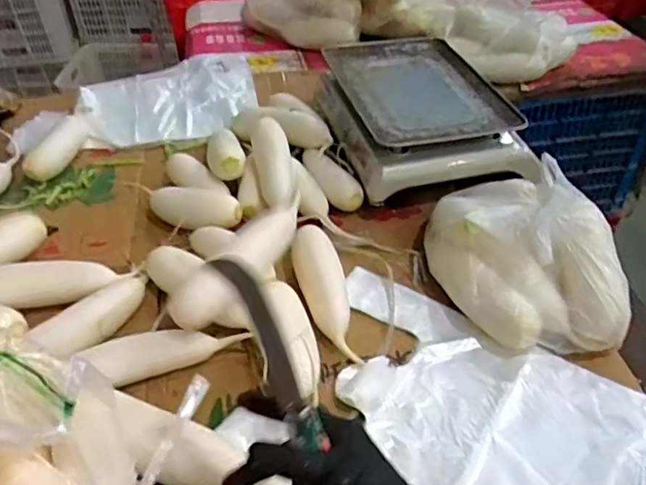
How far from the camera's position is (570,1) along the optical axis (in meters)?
1.630

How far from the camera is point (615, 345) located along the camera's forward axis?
0.630m

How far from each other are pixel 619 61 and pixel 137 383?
1266mm

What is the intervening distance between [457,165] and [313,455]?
0.579 meters

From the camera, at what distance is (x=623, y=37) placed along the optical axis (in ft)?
4.506

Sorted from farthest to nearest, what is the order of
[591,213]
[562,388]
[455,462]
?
[591,213]
[562,388]
[455,462]

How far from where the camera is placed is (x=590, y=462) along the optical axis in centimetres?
53.1

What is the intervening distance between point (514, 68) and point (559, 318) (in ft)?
2.389

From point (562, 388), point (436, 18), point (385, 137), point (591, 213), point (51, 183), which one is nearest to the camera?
point (562, 388)

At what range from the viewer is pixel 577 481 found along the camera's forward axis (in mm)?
518

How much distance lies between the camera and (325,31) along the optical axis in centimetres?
126.9

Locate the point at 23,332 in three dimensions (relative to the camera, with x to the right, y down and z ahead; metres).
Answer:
(-0.336, 0.102, 0.641)

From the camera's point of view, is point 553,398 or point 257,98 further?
point 257,98

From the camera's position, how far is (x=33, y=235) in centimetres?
77.6

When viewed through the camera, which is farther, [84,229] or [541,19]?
[541,19]

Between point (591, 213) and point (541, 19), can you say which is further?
point (541, 19)

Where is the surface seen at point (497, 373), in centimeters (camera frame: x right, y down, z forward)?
(19.5, 14.6, 61.5)

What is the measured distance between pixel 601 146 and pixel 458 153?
0.692 m

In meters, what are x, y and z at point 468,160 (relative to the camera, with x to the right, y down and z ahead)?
(0.220, -0.124, 0.835)

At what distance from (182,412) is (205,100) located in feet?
2.288

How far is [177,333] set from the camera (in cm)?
62.1

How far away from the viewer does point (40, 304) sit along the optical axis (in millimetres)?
686

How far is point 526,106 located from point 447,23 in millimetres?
255
